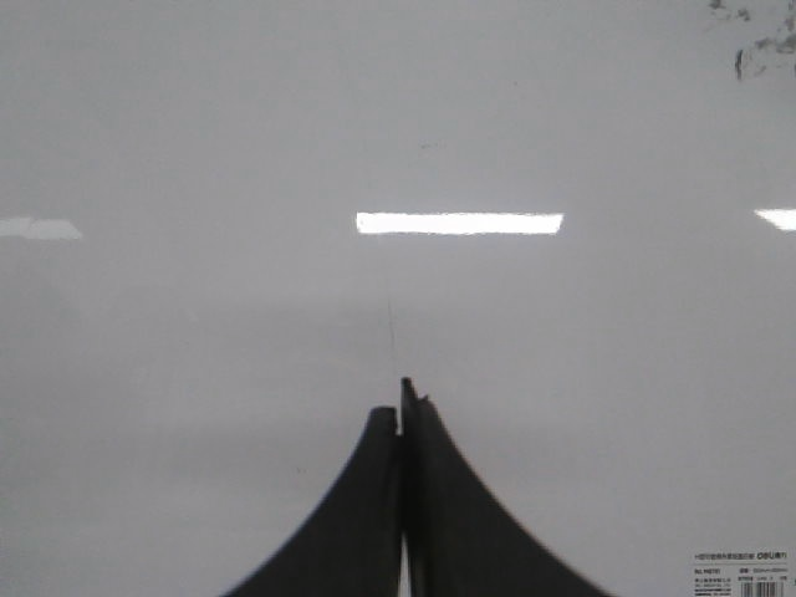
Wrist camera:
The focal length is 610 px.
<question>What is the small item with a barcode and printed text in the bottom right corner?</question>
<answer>Label</answer>
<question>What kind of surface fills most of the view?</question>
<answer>A glossy white surface</answer>
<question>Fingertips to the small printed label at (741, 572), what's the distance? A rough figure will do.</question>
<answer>25 centimeters.</answer>
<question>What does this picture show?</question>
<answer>A dark, pointed gripper is seen over a mostly bare, glossy white surface with bright light reflections, dark smudges at the top right and a printed barcode label at the bottom right.</answer>
